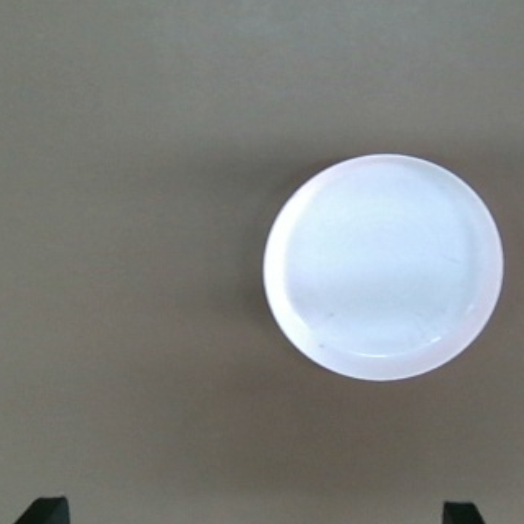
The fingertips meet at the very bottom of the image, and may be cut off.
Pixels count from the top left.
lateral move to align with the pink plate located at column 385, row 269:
right: 0.080m
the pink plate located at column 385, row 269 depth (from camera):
0.510m
